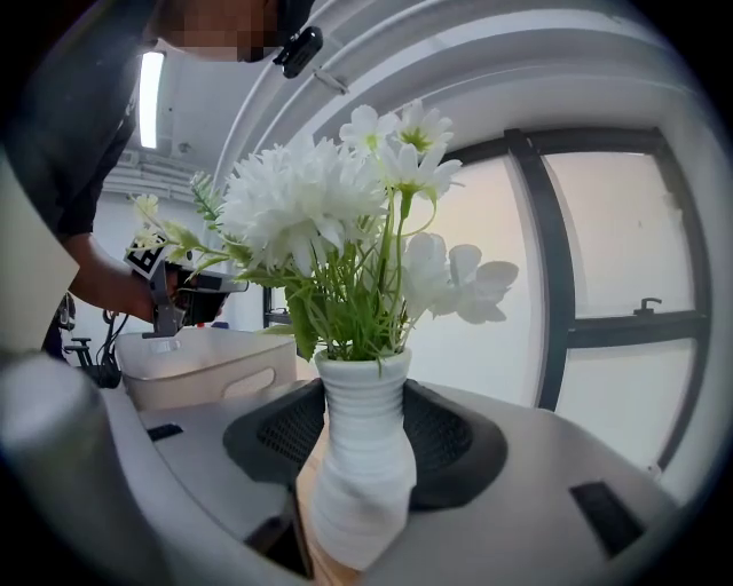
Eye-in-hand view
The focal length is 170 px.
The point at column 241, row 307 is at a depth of 75.6 in.
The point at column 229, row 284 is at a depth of 8.9 in.
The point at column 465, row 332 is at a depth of 27.4 in.
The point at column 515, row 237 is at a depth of 22.4 in.
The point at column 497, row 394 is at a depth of 22.9 in.
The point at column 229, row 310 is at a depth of 81.3 in.
